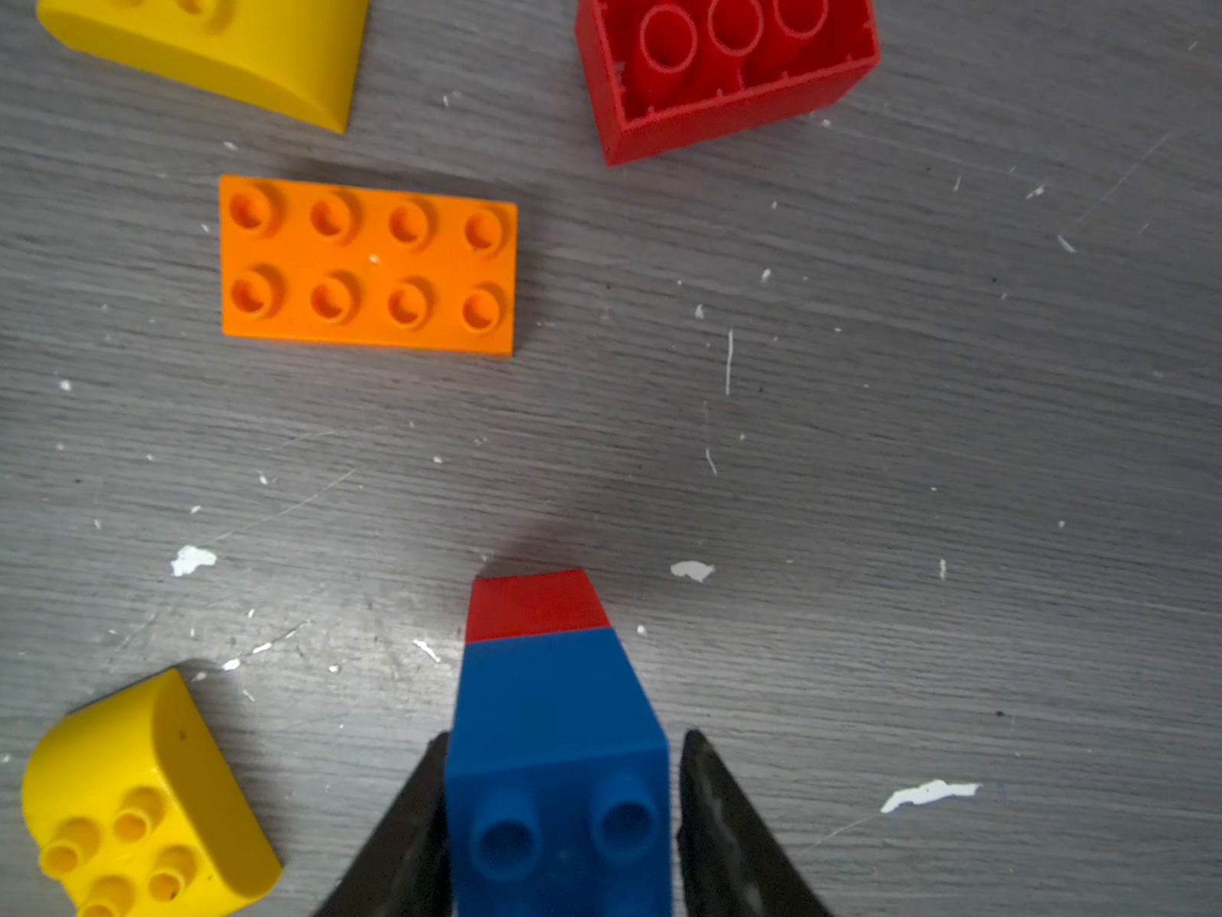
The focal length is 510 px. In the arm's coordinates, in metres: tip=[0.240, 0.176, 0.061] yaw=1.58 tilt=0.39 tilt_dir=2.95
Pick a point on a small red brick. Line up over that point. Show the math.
Small red brick: at (534, 604)
Spot straight below the gripper: (582, 756)
Offset right in the image: about -0.009 m
Offset up in the image: about 0.019 m
Image right, in the arm's axes = (cos(yaw), sin(yaw)) = (cos(1.58), sin(1.58)) = (-0.009, 1.000)
Image up, in the arm's axes = (-sin(yaw), cos(yaw)) = (-1.000, -0.009)
Move = offset right * image right + offset up * image up = -0.009 * (-0.009, 1.000) + 0.019 * (-1.000, -0.009) = (-0.019, -0.009) m
Goal = tip + move = (0.240, 0.176) + (-0.019, -0.009) = (0.221, 0.167) m
Length of the move = sqrt((-0.019)^2 + (-0.009)^2) = 0.021 m
Lined up before moving (within 0.02 m)? 0.021 >= 0.02, so no
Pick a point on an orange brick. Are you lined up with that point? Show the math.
Orange brick: at (368, 265)
Spot straight below the gripper: (582, 756)
Offset right in the image: about -0.044 m
Offset up in the image: about 0.087 m
Image right, in the arm's axes = (cos(yaw), sin(yaw)) = (cos(1.58), sin(1.58)) = (-0.009, 1.000)
Image up, in the arm's axes = (-sin(yaw), cos(yaw)) = (-1.000, -0.009)
Move = offset right * image right + offset up * image up = -0.044 * (-0.009, 1.000) + 0.087 * (-1.000, -0.009) = (-0.087, -0.045) m
Goal = tip + move = (0.240, 0.176) + (-0.087, -0.045) = (0.153, 0.131) m
Length of the move = sqrt((-0.087)^2 + (-0.045)^2) = 0.098 m
Lined up (within 0.02 m)? 0.098 >= 0.02, so no
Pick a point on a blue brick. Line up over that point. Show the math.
Blue brick: at (547, 690)
Spot straight below the gripper: (582, 756)
Offset right in the image: about -0.006 m
Offset up in the image: about 0.018 m
Image right, in the arm's axes = (cos(yaw), sin(yaw)) = (cos(1.58), sin(1.58)) = (-0.009, 1.000)
Image up, in the arm's axes = (-sin(yaw), cos(yaw)) = (-1.000, -0.009)
Move = offset right * image right + offset up * image up = -0.006 * (-0.009, 1.000) + 0.018 * (-1.000, -0.009) = (-0.018, -0.006) m
Goal = tip + move = (0.240, 0.176) + (-0.018, -0.006) = (0.222, 0.170) m
Length of the move = sqrt((-0.018)^2 + (-0.006)^2) = 0.019 m
Lined up before moving (within 0.02 m)? 0.019 < 0.02, so yes
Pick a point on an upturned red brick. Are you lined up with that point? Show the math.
Upturned red brick: at (728, 71)
Spot straight below the gripper: (582, 756)
Offset right in the image: about 0.034 m
Offset up in the image: about 0.131 m
Image right, in the arm's axes = (cos(yaw), sin(yaw)) = (cos(1.58), sin(1.58)) = (-0.009, 1.000)
Image up, in the arm's axes = (-sin(yaw), cos(yaw)) = (-1.000, -0.009)
Move = offset right * image right + offset up * image up = 0.034 * (-0.009, 1.000) + 0.131 * (-1.000, -0.009) = (-0.131, 0.033) m
Goal = tip + move = (0.240, 0.176) + (-0.131, 0.033) = (0.109, 0.209) m
Length of the move = sqrt((-0.131)^2 + 0.033^2) = 0.135 m
Lined up (within 0.02 m)? 0.135 >= 0.02, so no
